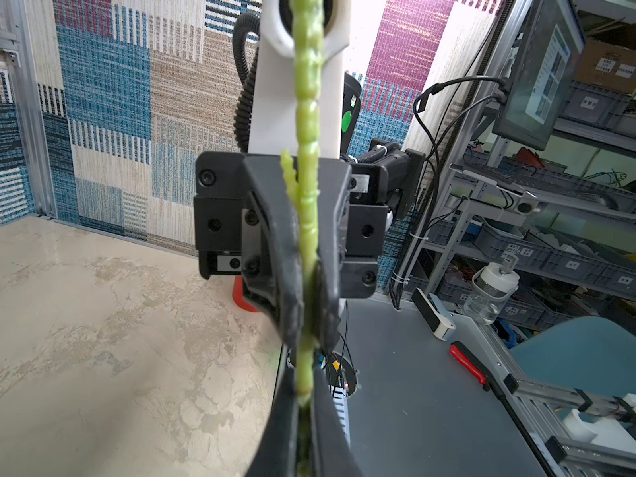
Operator: Could you estimate how far pixel <173, 177> is from the camera? Round it.
Robot: It's 0.68 m away.
Operator: Does pixel <9, 205> appear closer to the camera than pixel <189, 403> in this picture?
Robot: No
Operator: How far apart are pixel <18, 205> and pixel <173, 177> in real space, point to point? Round it.
Robot: approx 0.42 m
Operator: What distance separates pixel <315, 412> from the camera? Round it.
Robot: It's about 0.08 m away.
Operator: Roughly how far is pixel <315, 412> from pixel <520, 87> in the actual scene? Round it.
Robot: I'd say 0.57 m.
